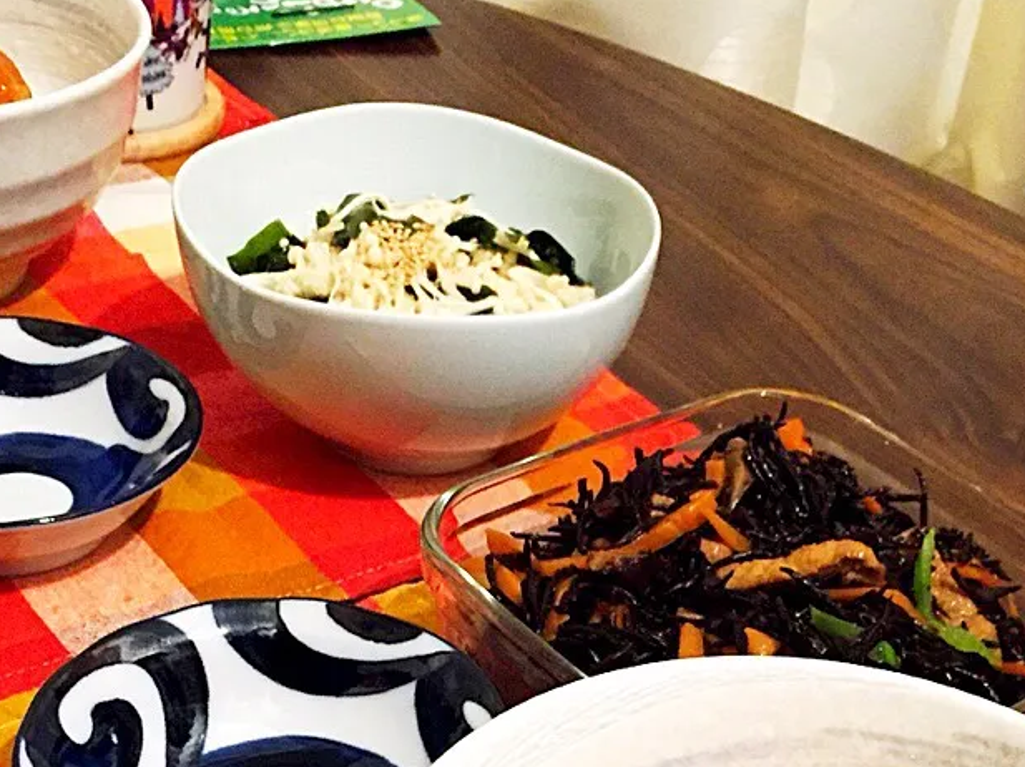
> How far is the glass baking dish at <836, 429> to the blue and white patterned bowl at <240, 754>, in cm?
18.4
> Give the depth of the blue and white patterned bowl at <240, 754> relative to the camera. I need it in cm.
53.4
